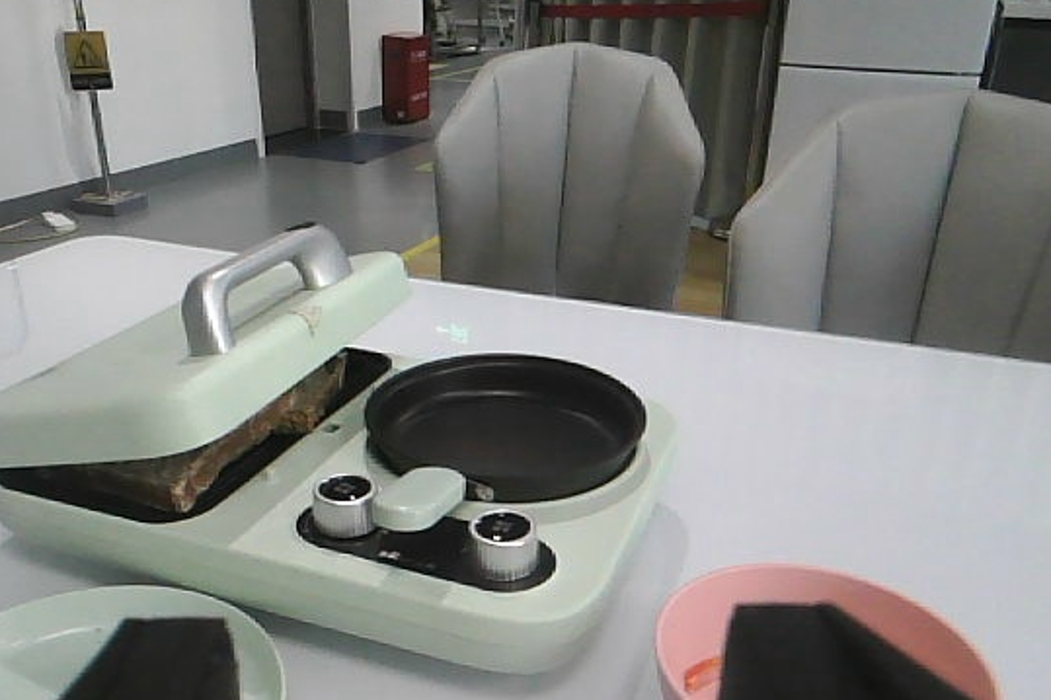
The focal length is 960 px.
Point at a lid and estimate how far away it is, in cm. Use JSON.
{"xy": [164, 387], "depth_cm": 45.8}
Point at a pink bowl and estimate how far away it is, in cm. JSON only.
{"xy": [693, 621], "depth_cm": 43.5}
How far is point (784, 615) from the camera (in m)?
0.099
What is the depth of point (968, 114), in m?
1.231
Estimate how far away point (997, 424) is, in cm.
72.2
